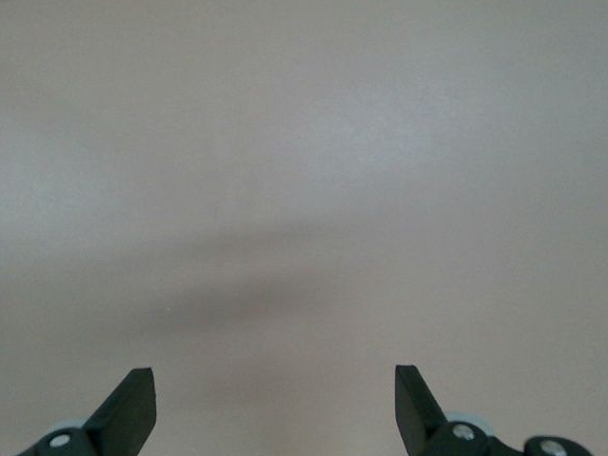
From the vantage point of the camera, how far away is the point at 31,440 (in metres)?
0.67

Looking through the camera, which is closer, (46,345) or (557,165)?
(557,165)

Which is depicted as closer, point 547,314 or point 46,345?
point 547,314

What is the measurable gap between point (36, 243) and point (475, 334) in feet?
2.24

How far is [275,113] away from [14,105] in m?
0.39

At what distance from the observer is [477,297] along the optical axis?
59.8cm

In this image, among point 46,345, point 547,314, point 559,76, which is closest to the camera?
point 559,76

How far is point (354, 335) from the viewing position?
0.62m

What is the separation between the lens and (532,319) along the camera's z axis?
598 mm

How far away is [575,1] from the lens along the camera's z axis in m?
0.54

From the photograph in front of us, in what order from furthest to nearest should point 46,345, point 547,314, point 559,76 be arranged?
1. point 46,345
2. point 547,314
3. point 559,76

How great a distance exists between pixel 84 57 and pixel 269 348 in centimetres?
50.9

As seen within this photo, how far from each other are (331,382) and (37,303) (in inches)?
18.88

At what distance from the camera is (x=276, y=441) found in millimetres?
648

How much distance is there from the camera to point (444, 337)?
1.997 ft

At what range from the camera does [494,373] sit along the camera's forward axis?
611mm

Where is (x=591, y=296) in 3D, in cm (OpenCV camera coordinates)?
(41.7, 9.9, 58.8)

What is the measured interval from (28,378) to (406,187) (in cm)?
67.1

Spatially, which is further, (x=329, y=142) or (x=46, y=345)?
(x=46, y=345)

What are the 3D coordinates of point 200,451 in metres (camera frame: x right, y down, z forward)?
(-0.167, 0.362, 0.658)

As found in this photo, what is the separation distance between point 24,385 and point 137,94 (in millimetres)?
507

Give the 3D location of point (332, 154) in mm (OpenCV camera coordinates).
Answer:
(41, -105, 583)

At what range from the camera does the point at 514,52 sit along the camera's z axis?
550 millimetres
